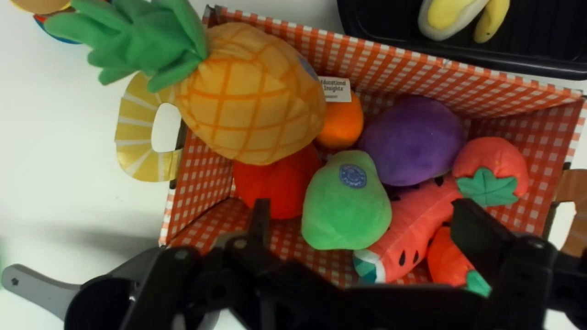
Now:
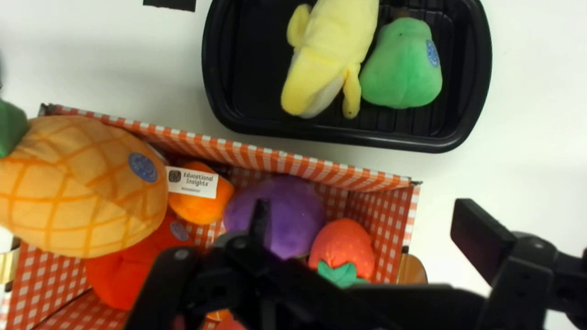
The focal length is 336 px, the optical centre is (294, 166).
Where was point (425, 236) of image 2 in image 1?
hidden
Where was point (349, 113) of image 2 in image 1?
[486, 35]
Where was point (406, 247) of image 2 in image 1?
[568, 164]
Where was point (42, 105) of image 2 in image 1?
[207, 7]
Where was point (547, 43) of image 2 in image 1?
out of view
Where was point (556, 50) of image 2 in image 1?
out of view
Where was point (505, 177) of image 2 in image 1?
out of view
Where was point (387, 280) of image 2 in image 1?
[538, 198]
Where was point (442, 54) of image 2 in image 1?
out of view
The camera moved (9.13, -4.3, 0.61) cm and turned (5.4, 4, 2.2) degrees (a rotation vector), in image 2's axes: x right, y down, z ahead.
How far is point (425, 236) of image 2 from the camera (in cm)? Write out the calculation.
Match in image 1: hidden, so can't triangulate
Depth ≈ 33.5 cm
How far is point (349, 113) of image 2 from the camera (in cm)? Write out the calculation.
Match in image 1: (486, 35)
Lens distortion: small
Corrected for the turn = (486, 35) rotated by (-5.4, -4, -2.2) degrees = (446, 68)
Shift in x = 446 − 349 = 97 px
Pixels from centre = 446 − 294 = 152 px
Depth = (focal length × move right − pixels from centre × move ahead) / shift = (336 × 9.13 − 152 × 0.61) / 97 = (3067.68 − 92.72) / 97 = 2974.96 / 97 = 30.7 cm
